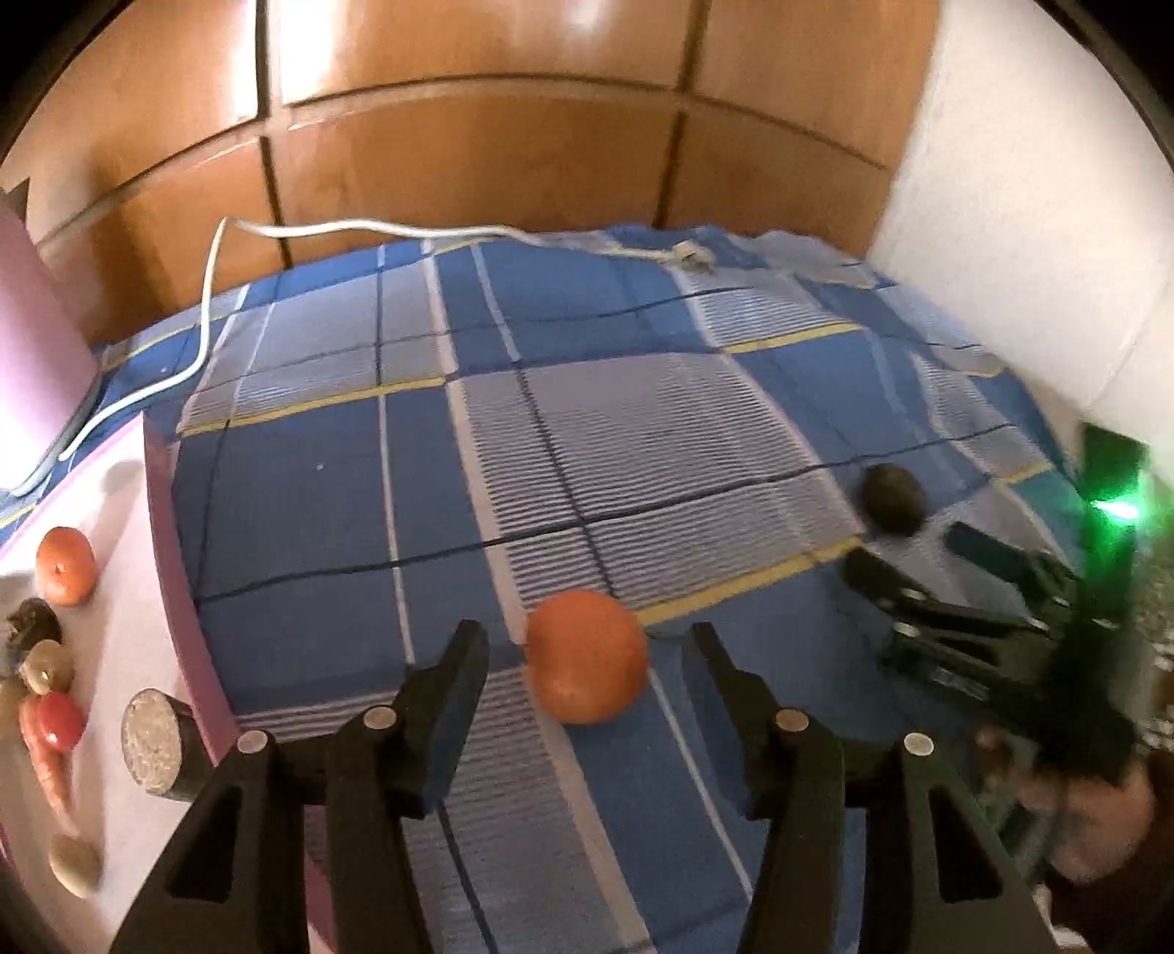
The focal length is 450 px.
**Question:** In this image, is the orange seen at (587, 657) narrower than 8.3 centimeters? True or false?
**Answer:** True

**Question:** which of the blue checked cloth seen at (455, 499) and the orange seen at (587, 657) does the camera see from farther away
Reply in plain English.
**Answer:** The farther one is the blue checked cloth.

